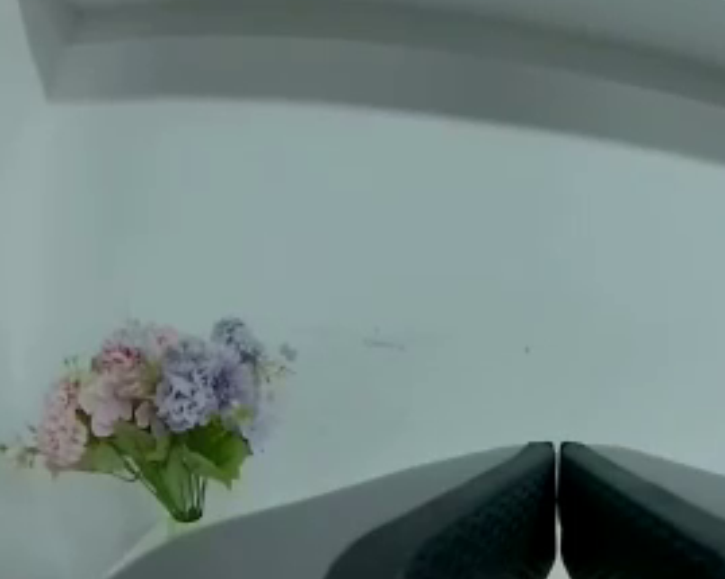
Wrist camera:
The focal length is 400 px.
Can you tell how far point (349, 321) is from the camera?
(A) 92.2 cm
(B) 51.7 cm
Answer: B
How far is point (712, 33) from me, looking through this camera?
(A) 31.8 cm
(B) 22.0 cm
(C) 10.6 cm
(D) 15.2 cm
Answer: A
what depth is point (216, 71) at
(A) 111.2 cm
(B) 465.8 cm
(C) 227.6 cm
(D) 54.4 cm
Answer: D
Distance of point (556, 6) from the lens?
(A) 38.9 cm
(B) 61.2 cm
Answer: A
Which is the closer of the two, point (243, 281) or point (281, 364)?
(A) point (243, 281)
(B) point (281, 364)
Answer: B
